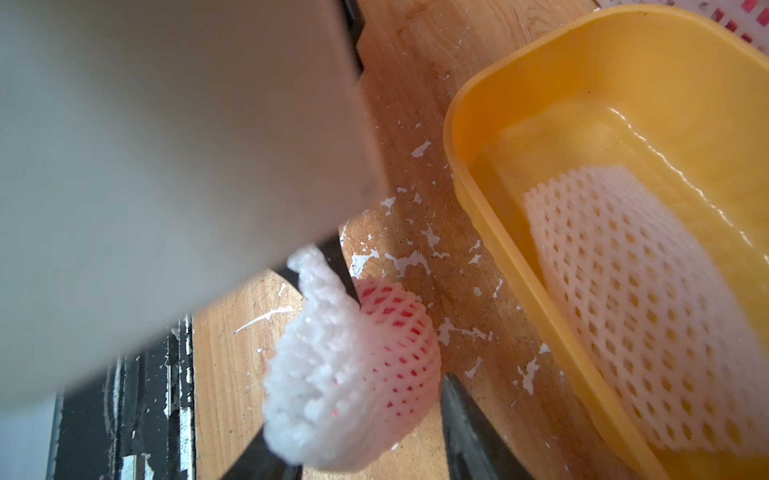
Operator: how far do the fingers have to go forward to get to the yellow tray at <642, 89>
Answer in a sentence.
Robot: Along the tool axis, the yellow tray at <642, 89> sits beyond the tool tip by 0.148 meters.
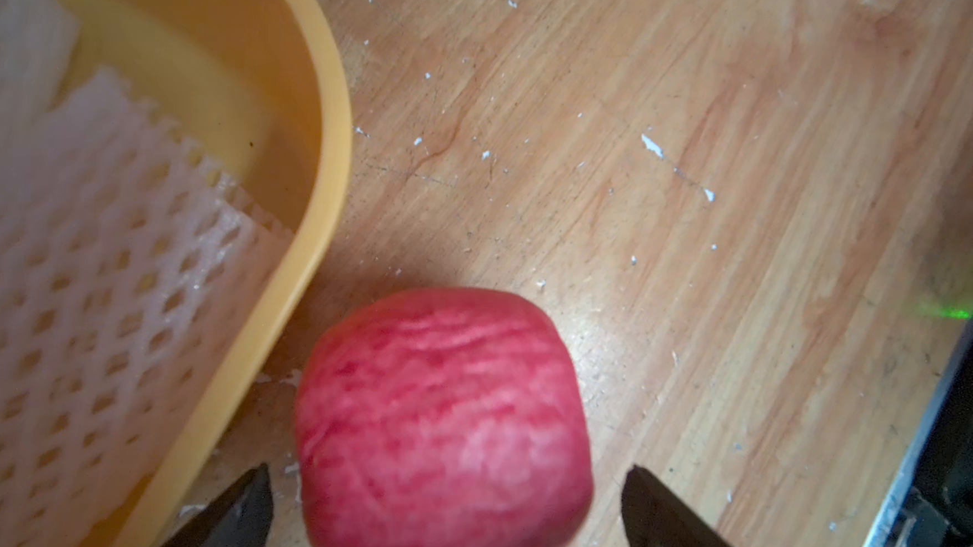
Operator: how far do the fingers have to go forward to get to the yellow tray at <223, 69>
Answer in a sentence.
Robot: Along the tool axis, the yellow tray at <223, 69> sits beyond the tool tip by 0.074 meters.
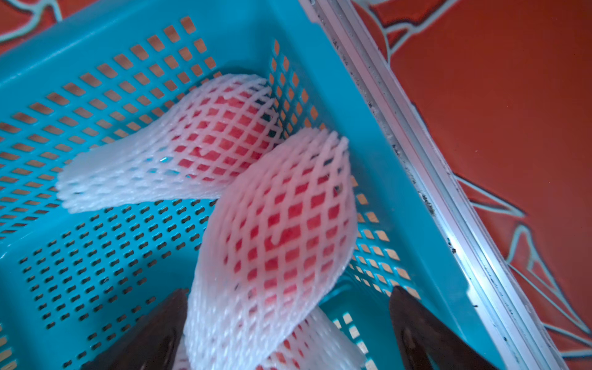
Operator: how far do the fingers have to go forward to get to the blue basket at <97, 76>
Answer in a sentence.
Robot: Along the tool axis, the blue basket at <97, 76> sits beyond the tool tip by 0.068 meters.
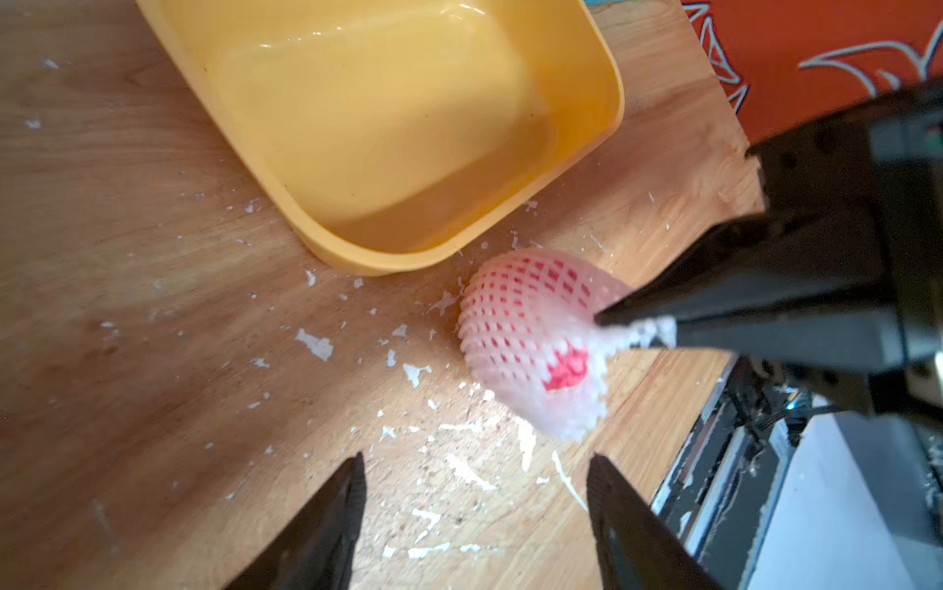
Operator: how far do the fingers have to go forward to get to the yellow tray at <401, 115>
Answer in a sentence.
Robot: Along the tool axis, the yellow tray at <401, 115> sits beyond the tool tip by 0.179 meters.
